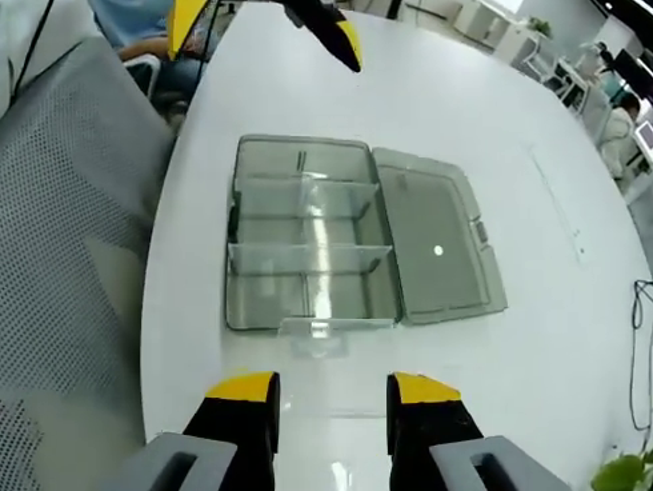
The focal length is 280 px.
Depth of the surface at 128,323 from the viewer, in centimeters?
18.7
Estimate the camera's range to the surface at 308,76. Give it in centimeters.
36.1
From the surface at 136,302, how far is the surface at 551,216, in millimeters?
549
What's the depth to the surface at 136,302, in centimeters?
20.2
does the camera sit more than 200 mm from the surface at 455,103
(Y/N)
Y.
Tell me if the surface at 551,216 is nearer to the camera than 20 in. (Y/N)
Y.
